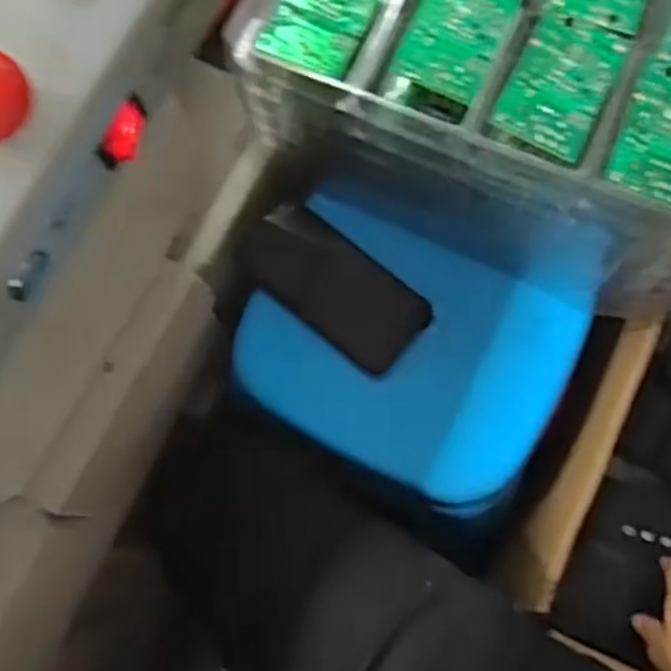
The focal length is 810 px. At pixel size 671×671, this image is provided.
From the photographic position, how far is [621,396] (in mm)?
721

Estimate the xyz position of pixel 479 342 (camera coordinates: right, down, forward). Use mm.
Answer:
(122, 5, 678)

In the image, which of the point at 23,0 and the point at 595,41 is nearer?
the point at 23,0

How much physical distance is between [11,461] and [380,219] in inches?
13.54

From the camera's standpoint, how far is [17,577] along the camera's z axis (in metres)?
0.57

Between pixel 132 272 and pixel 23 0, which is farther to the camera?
pixel 132 272

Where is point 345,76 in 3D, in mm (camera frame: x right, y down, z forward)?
(8, -176, 542)

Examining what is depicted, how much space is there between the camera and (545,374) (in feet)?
2.21

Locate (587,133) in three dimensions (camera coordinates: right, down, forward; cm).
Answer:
(16.7, -13.4, 52.2)

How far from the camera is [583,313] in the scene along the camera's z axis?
66.4 centimetres

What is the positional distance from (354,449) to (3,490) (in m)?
0.27

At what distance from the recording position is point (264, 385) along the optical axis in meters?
0.68

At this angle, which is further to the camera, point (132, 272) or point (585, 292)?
point (585, 292)

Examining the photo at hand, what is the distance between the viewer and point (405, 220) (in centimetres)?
69.1

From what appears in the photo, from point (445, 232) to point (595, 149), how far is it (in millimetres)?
181

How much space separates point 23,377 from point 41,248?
222 millimetres

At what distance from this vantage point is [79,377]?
56.9cm

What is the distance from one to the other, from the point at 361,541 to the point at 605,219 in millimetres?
283

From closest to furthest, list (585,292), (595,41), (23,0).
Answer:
(23,0)
(595,41)
(585,292)

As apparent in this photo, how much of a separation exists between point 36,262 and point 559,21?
15.22 inches

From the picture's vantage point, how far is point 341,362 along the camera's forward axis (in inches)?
27.23

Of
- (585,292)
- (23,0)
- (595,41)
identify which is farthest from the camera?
(585,292)

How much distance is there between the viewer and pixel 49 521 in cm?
58.5
